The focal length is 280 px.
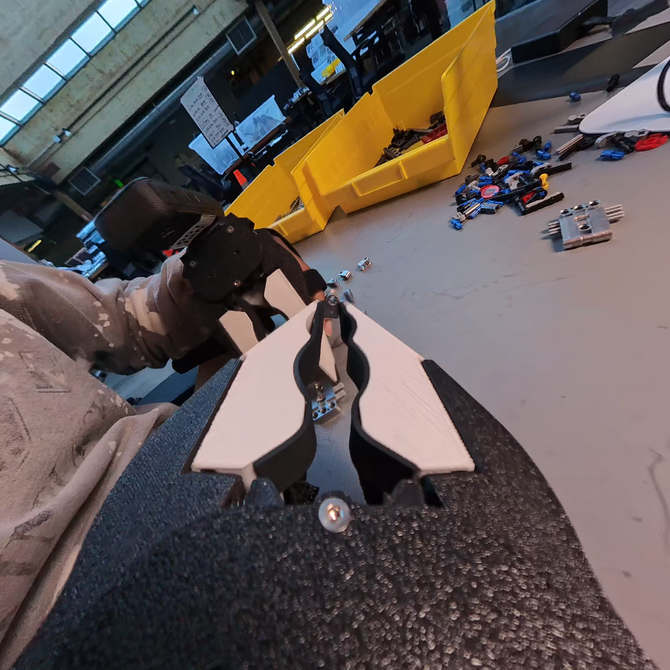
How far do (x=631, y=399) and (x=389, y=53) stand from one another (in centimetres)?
419.1

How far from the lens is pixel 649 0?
1751 mm

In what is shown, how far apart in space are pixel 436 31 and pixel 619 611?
3856mm

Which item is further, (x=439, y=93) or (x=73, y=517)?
(x=439, y=93)

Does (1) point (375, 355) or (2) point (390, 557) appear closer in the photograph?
(2) point (390, 557)

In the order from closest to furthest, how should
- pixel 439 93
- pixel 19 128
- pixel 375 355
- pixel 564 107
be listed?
pixel 375 355 < pixel 564 107 < pixel 439 93 < pixel 19 128

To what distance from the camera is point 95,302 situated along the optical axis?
14.46 inches

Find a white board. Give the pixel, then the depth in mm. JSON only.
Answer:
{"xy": [634, 112], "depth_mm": 239}

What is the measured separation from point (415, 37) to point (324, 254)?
18.921ft

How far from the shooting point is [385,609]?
0.04m

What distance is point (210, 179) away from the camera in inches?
116.38

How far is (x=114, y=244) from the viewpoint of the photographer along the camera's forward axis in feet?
0.51

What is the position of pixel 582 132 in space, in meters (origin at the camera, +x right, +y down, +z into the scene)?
(0.233, -0.191, 0.264)

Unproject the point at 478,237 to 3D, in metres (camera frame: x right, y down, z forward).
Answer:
(0.130, -0.088, 0.255)

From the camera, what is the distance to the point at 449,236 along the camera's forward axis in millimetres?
281

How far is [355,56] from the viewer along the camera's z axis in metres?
2.92

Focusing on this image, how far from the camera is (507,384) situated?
162mm

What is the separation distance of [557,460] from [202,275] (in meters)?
0.26
